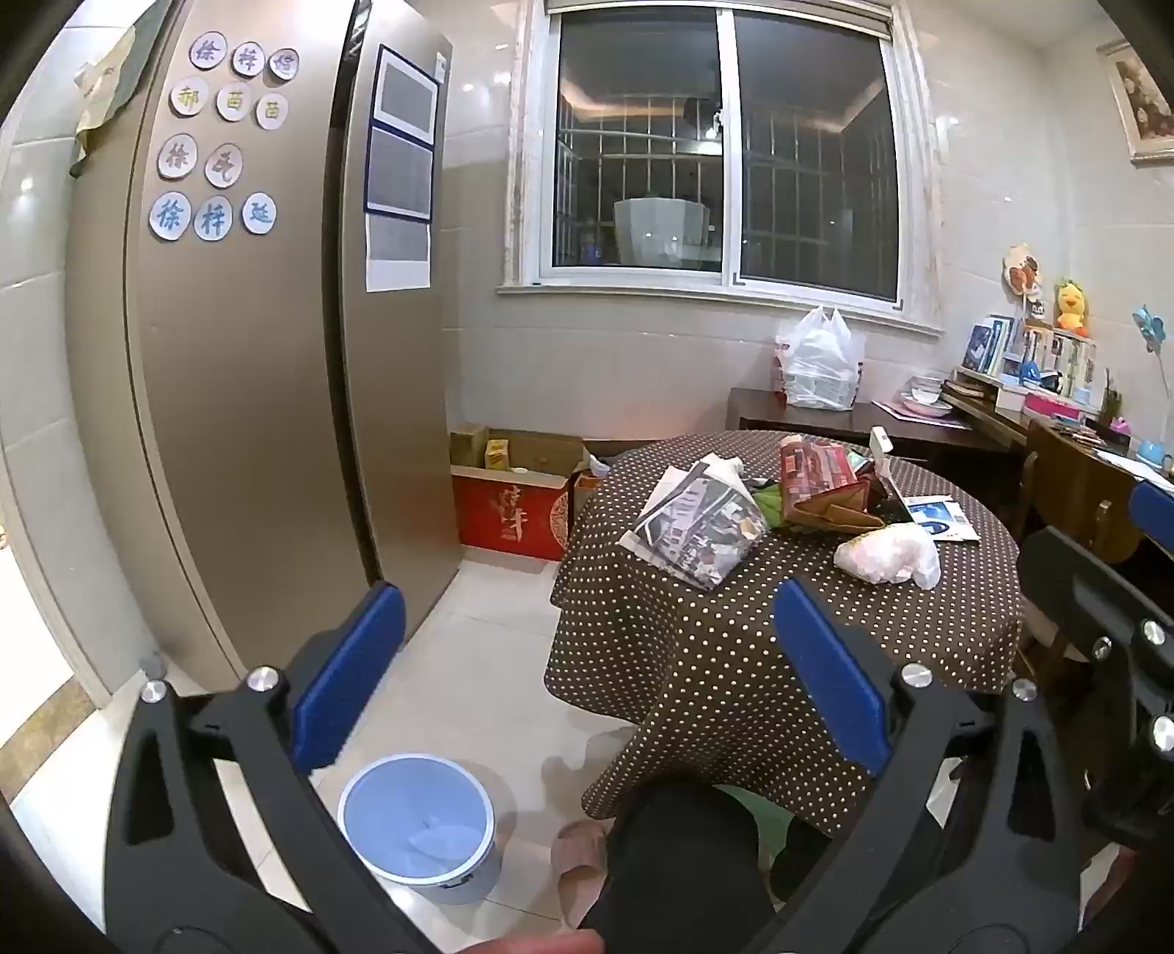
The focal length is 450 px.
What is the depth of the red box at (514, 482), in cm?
164.6
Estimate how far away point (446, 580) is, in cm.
137.5
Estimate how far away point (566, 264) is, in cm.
157.3
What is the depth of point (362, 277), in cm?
81.8
